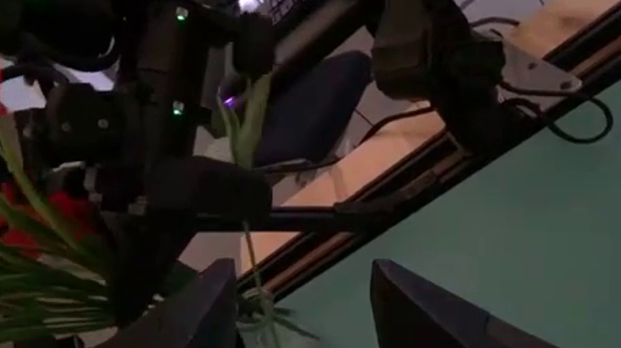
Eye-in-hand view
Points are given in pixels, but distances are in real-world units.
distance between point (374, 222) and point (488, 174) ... 11.9 cm
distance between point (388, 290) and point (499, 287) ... 30.7 cm
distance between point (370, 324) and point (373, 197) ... 15.8 cm
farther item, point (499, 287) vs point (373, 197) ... point (373, 197)
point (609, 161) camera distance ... 37.8 cm
